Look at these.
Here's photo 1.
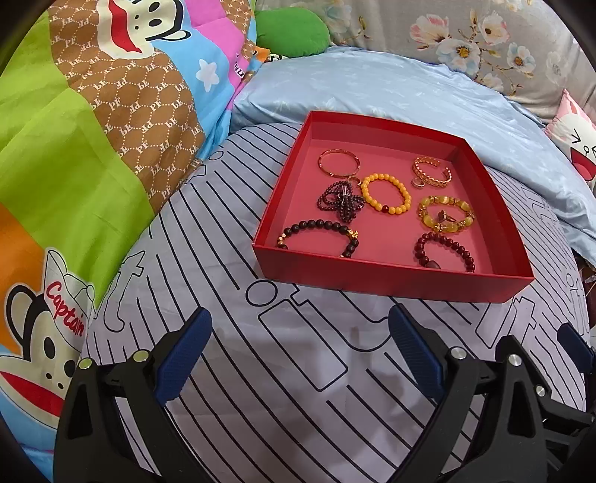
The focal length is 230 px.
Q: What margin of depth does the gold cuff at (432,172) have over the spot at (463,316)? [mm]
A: 115 mm
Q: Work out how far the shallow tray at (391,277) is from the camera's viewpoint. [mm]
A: 147 mm
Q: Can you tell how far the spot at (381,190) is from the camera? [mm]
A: 248 mm
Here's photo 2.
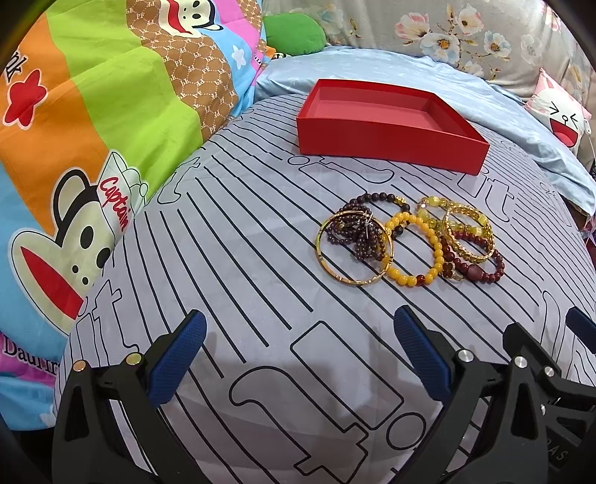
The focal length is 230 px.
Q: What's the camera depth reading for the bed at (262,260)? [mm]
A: 176 mm
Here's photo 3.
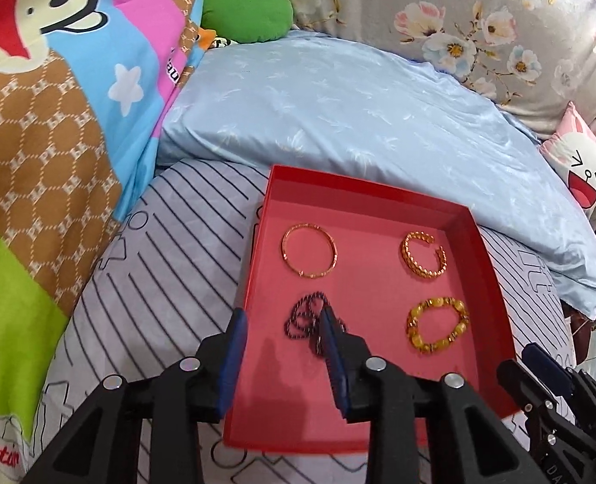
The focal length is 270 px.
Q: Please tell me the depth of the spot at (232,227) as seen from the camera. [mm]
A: 261 mm
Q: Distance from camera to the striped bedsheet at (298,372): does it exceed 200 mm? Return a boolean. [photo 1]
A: false
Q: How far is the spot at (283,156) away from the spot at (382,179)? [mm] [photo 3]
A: 125 mm
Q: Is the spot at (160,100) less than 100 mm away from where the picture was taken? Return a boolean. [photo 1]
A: false
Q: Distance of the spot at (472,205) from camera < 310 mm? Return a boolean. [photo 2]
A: true
